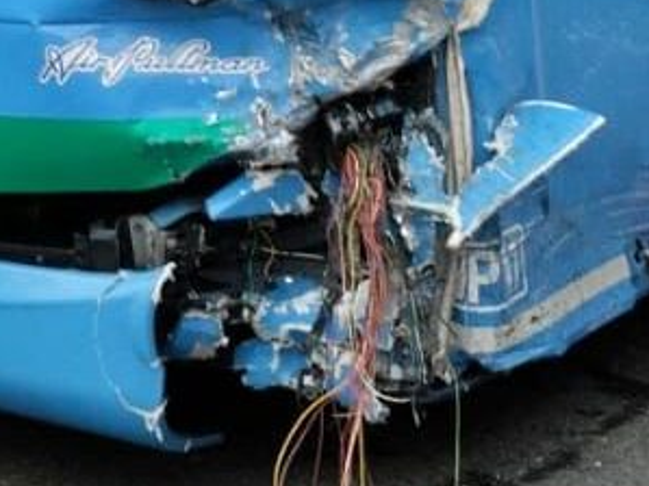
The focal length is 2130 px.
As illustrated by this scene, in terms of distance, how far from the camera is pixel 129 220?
4.28 m

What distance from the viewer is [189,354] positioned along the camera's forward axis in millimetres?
4391

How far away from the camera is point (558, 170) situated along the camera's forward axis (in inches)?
188

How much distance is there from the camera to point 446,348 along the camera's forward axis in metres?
4.52

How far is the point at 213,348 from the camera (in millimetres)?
4371

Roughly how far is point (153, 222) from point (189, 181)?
0.11m

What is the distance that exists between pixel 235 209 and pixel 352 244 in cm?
28

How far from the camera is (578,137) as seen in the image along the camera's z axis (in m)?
4.53

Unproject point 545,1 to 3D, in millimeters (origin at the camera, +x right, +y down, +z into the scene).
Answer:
(480, -527, 4673)

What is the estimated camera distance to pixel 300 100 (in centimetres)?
418

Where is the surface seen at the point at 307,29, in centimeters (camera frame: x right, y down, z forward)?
(-3, -42, 421)

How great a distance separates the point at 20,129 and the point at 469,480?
150 centimetres

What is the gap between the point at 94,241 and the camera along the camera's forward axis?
430 centimetres

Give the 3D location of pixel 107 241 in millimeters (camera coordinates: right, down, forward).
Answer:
(-438, -1, 4295)

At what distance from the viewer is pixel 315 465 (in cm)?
501
